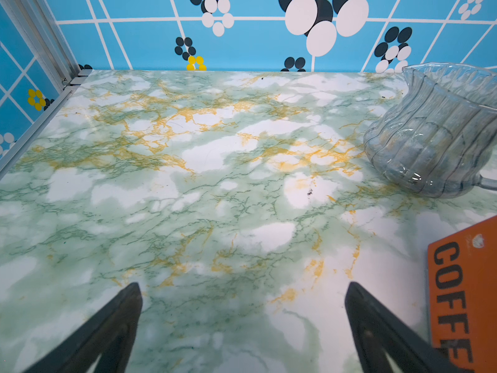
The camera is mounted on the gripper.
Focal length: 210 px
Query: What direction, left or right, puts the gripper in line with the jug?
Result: Right.
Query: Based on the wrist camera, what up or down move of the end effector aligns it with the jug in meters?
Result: 0.038 m up.
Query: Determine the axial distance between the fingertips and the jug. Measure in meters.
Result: 0.114 m.
